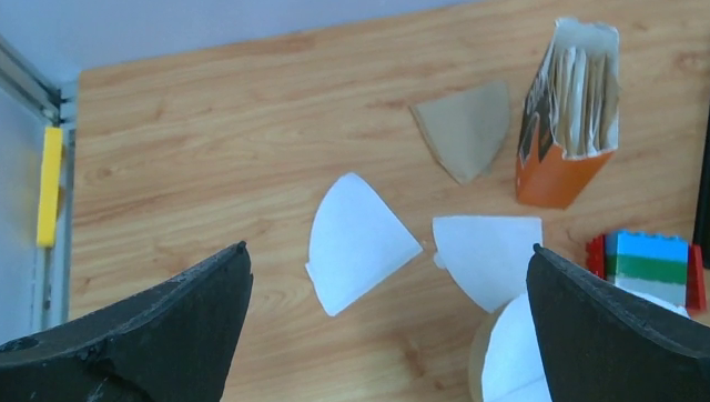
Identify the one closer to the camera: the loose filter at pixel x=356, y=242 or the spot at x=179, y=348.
Pretty sure it's the spot at x=179, y=348.

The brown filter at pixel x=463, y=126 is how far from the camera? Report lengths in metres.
Roughly 0.54 metres from the viewpoint.

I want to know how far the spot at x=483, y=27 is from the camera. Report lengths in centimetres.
60 centimetres, roughly.

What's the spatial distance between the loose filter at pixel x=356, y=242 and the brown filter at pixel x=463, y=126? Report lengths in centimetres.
Just about 18 centimetres.

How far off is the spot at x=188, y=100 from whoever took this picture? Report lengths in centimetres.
It's roughly 59 centimetres from the lens.

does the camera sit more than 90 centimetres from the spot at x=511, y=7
nope

